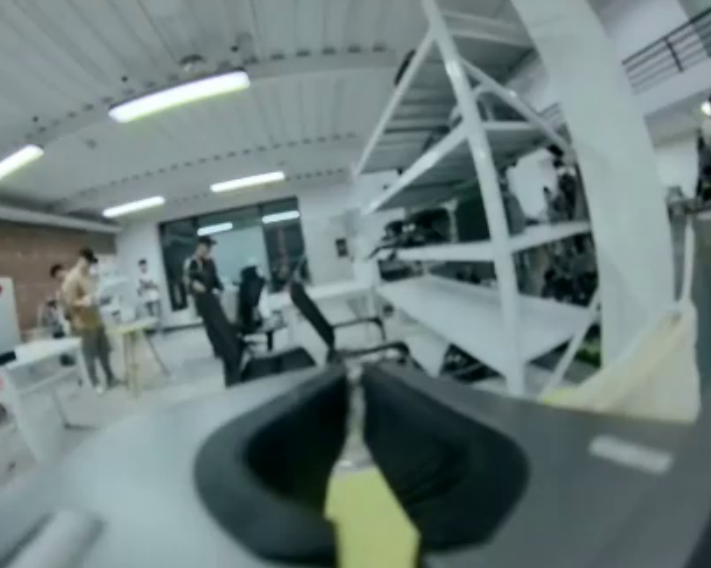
the spot at (234, 167) camera depth (m) ... 3.8
the spot at (280, 268) camera depth (m) ... 4.6
the spot at (220, 338) camera depth (m) ... 1.4
the spot at (146, 173) camera depth (m) ... 3.3
the spot at (470, 364) camera depth (m) ... 1.5
the spot at (161, 58) camera depth (m) ... 1.4
the spot at (303, 257) depth estimate (m) ... 4.7
